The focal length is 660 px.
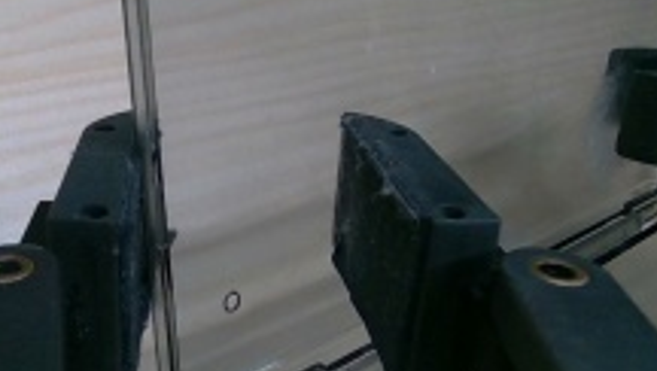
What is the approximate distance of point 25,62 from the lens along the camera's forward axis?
16.9 cm

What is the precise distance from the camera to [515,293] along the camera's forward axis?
0.231 feet

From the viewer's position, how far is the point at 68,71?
0.18 meters

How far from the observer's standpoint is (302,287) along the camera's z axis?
0.11 m

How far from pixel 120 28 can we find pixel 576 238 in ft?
0.46

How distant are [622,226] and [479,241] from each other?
0.13m

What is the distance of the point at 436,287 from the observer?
0.249ft

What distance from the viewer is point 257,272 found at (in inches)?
4.15

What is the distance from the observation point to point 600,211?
0.610 ft

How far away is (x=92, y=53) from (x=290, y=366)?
12.0 cm

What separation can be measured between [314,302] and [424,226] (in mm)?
44

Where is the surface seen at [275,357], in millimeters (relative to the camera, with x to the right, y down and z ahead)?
(-9, 28, 107)

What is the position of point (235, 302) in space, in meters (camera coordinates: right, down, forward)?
(-0.015, 0.018, 0.103)

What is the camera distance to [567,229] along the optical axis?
0.18 meters

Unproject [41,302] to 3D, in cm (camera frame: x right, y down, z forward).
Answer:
(-2.7, 1.1, 5.9)

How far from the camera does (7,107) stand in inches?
6.24
